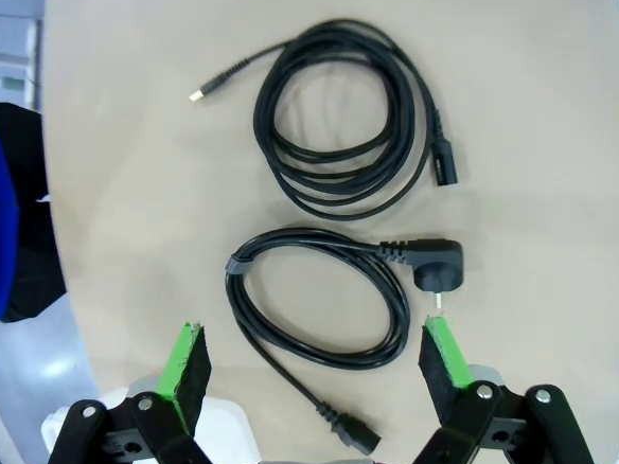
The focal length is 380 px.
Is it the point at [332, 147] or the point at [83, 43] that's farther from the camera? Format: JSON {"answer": "point at [83, 43]"}
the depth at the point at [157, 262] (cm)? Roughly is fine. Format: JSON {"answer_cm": 34}
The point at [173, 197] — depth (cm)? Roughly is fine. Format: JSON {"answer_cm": 33}
